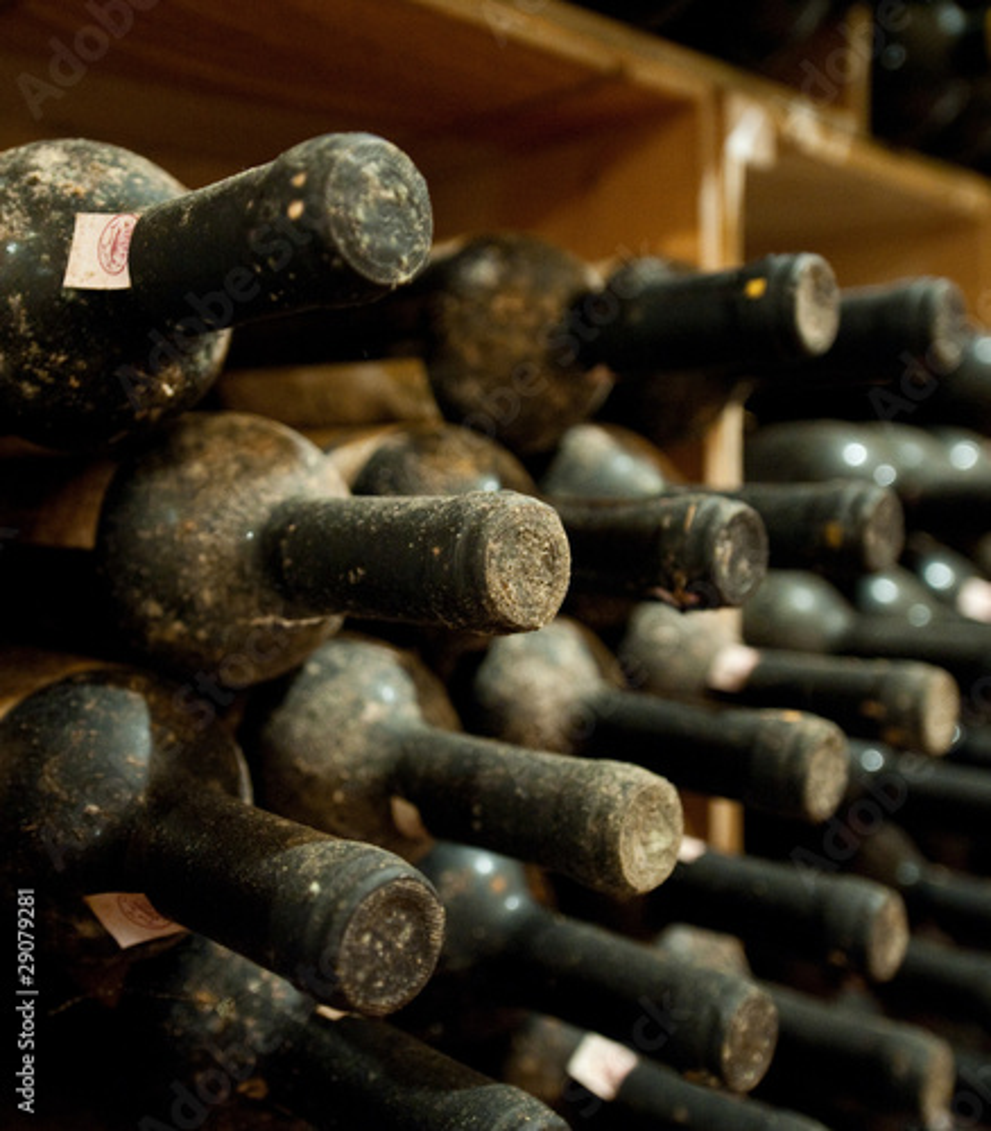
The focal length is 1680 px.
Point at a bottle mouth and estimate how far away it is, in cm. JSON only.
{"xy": [378, 211], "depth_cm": 33.1}
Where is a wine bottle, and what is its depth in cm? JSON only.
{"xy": [571, 329], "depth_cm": 48.9}
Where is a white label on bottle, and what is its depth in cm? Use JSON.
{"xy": [130, 917], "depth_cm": 38.1}
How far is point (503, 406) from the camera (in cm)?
49.4
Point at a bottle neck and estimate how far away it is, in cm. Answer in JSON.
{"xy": [424, 559], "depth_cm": 34.7}
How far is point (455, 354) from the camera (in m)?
0.485
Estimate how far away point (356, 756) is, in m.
0.427
